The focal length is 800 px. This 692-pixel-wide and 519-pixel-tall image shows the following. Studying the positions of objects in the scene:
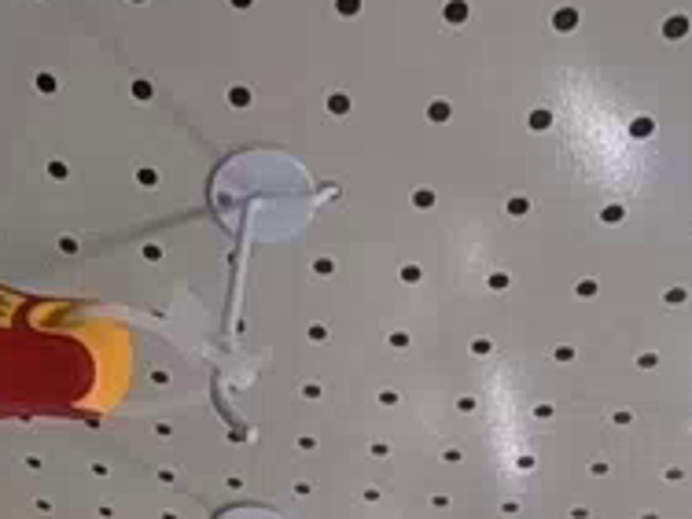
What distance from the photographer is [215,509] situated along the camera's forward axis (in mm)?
344

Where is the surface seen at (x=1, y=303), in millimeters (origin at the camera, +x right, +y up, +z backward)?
(-78, -10, -174)

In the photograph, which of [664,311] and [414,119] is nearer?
[414,119]

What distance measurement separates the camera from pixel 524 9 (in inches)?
8.58

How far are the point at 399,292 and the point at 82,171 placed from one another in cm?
11.1

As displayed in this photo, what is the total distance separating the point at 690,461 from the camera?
31.9 cm

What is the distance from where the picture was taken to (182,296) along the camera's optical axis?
193 millimetres

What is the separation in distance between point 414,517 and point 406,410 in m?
0.07

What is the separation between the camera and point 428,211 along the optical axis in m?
0.26

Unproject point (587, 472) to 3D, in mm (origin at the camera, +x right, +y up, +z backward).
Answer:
(94, -85, -324)

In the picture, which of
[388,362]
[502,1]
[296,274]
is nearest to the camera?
[502,1]

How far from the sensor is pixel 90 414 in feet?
0.58

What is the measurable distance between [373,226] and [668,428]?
14.3cm

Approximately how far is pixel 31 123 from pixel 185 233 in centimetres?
5.9

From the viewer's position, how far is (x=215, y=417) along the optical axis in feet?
1.02

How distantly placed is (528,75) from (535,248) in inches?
2.33

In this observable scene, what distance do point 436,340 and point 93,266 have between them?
0.400 ft

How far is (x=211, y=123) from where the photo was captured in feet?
0.78

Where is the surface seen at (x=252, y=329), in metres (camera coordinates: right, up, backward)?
(-0.034, -0.025, -0.283)

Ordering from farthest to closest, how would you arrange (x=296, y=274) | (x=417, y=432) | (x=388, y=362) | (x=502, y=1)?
(x=417, y=432) → (x=388, y=362) → (x=296, y=274) → (x=502, y=1)

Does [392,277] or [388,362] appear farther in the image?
[388,362]

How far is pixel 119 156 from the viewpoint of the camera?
0.24 metres

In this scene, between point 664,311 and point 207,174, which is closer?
point 207,174
